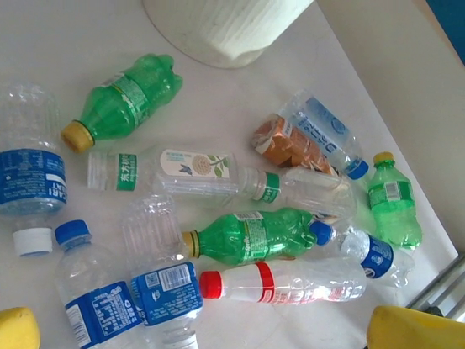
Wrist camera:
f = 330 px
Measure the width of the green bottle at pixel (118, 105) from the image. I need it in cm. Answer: 5.6 cm.
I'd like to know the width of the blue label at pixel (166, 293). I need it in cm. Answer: 6.0 cm.
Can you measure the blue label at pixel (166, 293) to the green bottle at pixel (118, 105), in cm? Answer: 19.7 cm.
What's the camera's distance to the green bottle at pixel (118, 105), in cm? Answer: 34.4 cm.
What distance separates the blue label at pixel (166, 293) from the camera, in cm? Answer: 29.9 cm.
